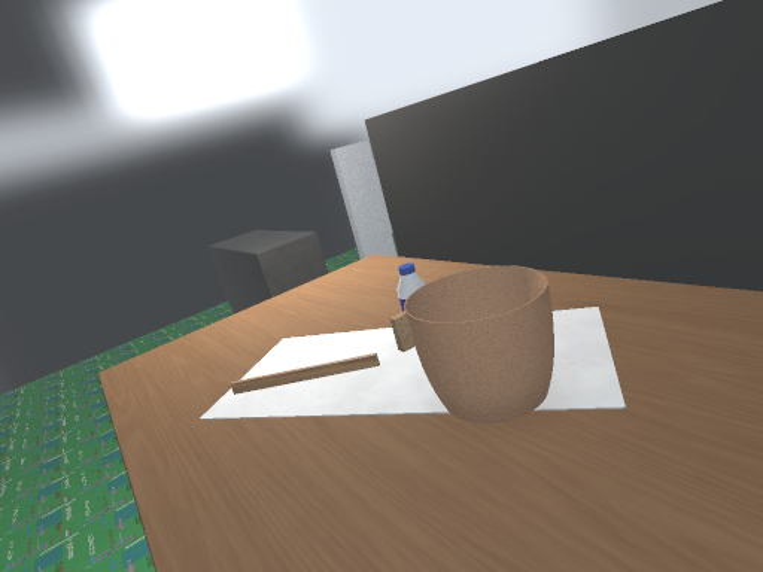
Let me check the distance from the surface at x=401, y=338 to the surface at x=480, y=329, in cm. 31cm
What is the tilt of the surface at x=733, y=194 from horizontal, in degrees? 90 degrees
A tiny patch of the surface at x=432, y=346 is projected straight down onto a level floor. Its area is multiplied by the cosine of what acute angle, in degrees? 88 degrees
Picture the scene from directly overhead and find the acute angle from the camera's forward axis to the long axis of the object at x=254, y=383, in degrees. 81 degrees
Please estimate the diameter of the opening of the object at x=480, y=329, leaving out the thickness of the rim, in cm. 18cm
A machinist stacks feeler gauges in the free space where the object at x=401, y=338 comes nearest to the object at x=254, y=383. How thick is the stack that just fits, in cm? 5cm
